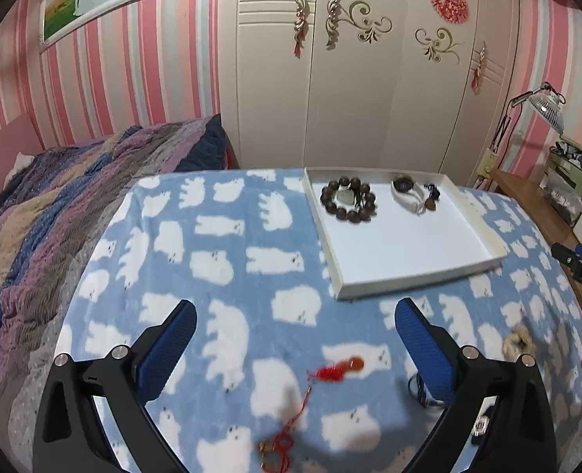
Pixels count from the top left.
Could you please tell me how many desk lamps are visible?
One desk lamp

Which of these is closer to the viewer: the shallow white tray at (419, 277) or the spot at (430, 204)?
the shallow white tray

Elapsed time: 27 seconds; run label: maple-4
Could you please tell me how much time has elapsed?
The elapsed time is 27 seconds.

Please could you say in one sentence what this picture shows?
A robot gripper is held over a blue and white patterned table with a white tray of beaded items and several small trinkets on it.

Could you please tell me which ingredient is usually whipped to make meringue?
Egg whites

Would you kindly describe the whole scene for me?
A table with a blue and white patterned cover stands in a room, holding a shallow white tray with beaded items in it and a few more small items lying on the cover. Behind it are pale cabinet doors with hanging ornaments and pink striped walls, with a bed on the left and a lamp on the right. Two dark gripper fingers reach in from the bottom of the view.

